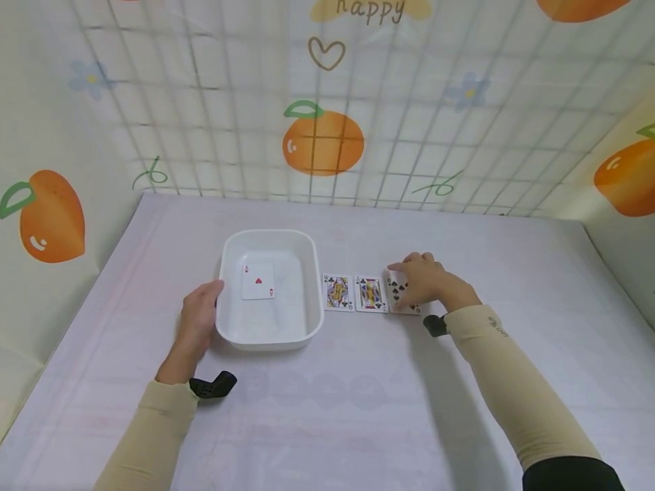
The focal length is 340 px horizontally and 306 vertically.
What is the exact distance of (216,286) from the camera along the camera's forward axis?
52.4 cm

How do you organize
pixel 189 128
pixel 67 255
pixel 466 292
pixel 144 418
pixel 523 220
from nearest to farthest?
1. pixel 144 418
2. pixel 466 292
3. pixel 67 255
4. pixel 189 128
5. pixel 523 220

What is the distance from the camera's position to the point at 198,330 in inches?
18.30

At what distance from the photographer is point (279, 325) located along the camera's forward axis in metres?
0.558

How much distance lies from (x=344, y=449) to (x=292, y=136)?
56.3 cm

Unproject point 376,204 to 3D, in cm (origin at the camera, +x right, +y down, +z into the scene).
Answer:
(11.4, -10.6, 79.9)

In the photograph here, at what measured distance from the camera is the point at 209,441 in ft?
1.441

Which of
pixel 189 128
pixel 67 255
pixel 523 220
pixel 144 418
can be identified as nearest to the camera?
pixel 144 418

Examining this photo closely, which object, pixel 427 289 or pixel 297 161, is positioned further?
pixel 297 161

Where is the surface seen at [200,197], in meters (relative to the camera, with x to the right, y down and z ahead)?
(-0.301, -0.128, 0.786)

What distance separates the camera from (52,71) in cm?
48.3

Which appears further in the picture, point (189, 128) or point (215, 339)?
point (189, 128)

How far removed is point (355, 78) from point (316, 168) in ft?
0.693

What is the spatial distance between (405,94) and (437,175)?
213 millimetres

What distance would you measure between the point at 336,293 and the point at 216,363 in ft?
0.783

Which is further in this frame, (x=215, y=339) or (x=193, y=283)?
(x=193, y=283)

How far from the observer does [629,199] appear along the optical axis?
0.694m

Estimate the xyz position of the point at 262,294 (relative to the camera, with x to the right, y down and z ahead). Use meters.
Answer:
(-0.118, 0.098, 0.601)

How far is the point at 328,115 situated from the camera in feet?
1.962

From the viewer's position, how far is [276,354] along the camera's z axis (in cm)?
54.0

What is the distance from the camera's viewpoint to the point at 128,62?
528mm

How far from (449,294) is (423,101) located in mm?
354

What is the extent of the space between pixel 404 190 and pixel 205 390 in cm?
57.2
